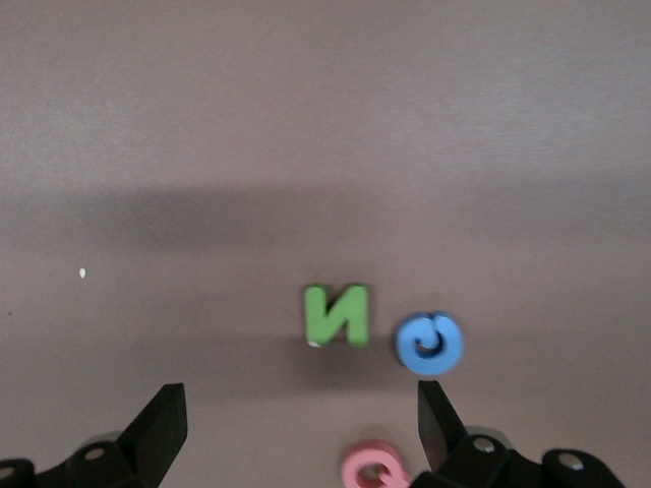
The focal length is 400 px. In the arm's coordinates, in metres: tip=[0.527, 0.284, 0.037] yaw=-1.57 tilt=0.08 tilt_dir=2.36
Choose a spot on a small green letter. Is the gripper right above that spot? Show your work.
Small green letter: pixel (349, 310)
Spot straight below the gripper: (310, 347)
Offset right in the image ≈ 0.020 m
Offset up in the image ≈ 0.024 m
Image right, in the arm's axes = (cos(yaw), sin(yaw)) = (cos(-1.57), sin(-1.57)) = (0.001, -1.000)
Image up, in the arm's axes = (-sin(yaw), cos(yaw)) = (1.000, 0.001)
Move = offset right × image right + offset up × image up = 0.020 × (0.001, -1.000) + 0.024 × (1.000, 0.001) = (0.024, -0.020) m
Goal = tip + move = (0.527, 0.284) + (0.024, -0.020) = (0.551, 0.264) m
Distance to move = √(0.024² + (-0.020)²) = 0.031 m
Lined up (within 0.02 m)? 0.031 ≥ 0.02, so no
